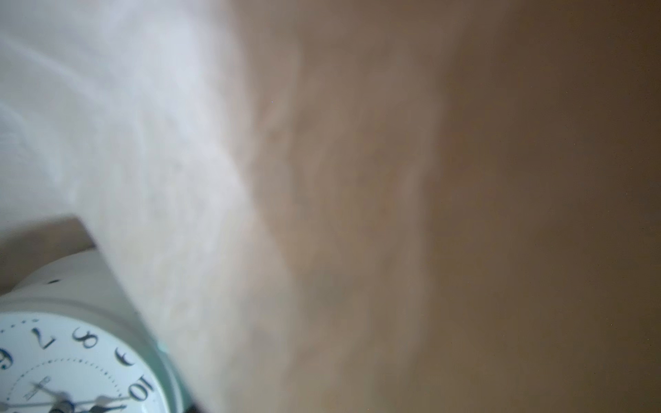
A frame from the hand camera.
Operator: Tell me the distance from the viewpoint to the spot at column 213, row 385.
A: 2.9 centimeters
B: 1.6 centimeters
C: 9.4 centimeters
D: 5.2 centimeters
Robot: C: 9.4 centimeters
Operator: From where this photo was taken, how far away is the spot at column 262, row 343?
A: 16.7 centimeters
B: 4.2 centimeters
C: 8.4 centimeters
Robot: C: 8.4 centimeters
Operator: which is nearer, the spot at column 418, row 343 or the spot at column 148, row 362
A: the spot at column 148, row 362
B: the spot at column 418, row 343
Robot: B: the spot at column 418, row 343
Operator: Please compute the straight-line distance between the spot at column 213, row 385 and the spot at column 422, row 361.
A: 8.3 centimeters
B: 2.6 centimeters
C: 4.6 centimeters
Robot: A: 8.3 centimeters
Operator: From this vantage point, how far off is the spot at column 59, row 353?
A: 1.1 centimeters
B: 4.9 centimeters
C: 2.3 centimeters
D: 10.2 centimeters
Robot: D: 10.2 centimeters
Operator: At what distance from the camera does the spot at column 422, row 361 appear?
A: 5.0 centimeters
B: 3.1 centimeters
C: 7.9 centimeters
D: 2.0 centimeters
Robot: C: 7.9 centimeters
